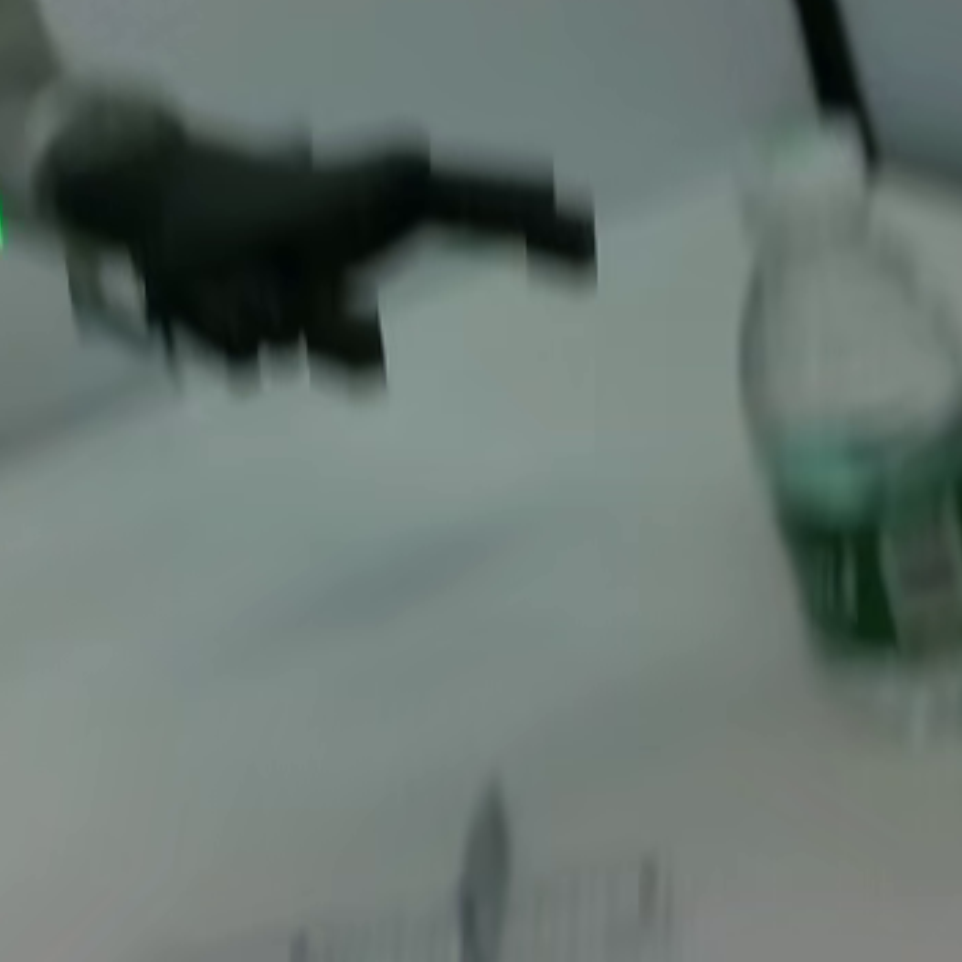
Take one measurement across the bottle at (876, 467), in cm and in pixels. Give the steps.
True span: about 15.8 cm
Endpoints: (789, 146), (950, 736)
Span in the image = sqrt((950 - 789)^2 + (736 - 146)^2) = 612 px
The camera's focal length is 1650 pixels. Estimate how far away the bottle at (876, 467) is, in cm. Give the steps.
Depth = focal length * true span / span in the image = 1650 * 15.8 / 612 = 42.6 cm
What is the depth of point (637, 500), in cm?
57.4
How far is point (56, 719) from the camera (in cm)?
56.6
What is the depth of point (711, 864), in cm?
41.4
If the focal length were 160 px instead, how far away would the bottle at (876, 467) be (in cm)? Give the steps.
Depth = focal length * true span / span in the image = 160 * 15.8 / 612 = 4.1 cm
